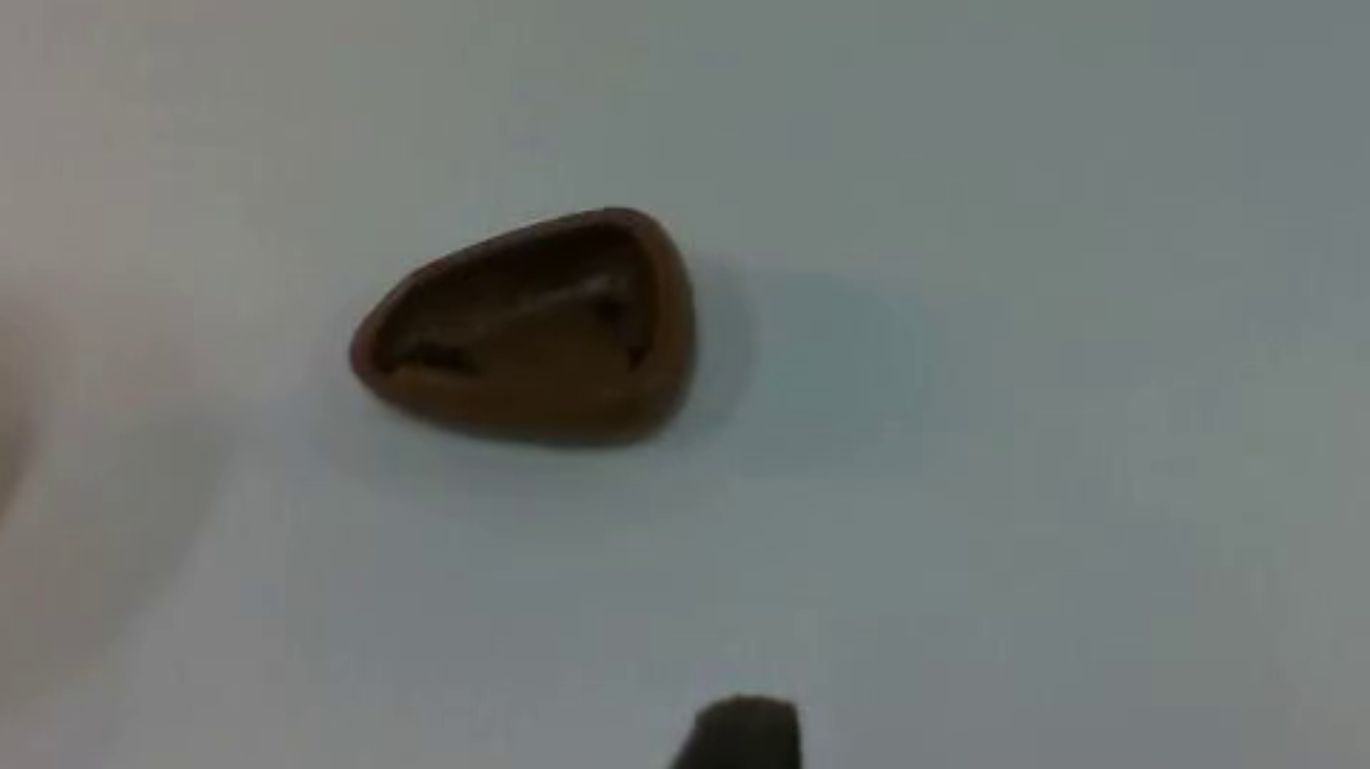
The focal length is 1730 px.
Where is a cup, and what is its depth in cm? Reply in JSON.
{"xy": [528, 328], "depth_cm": 50.5}
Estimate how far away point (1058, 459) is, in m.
0.47
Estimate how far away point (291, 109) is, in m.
0.58
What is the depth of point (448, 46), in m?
0.60
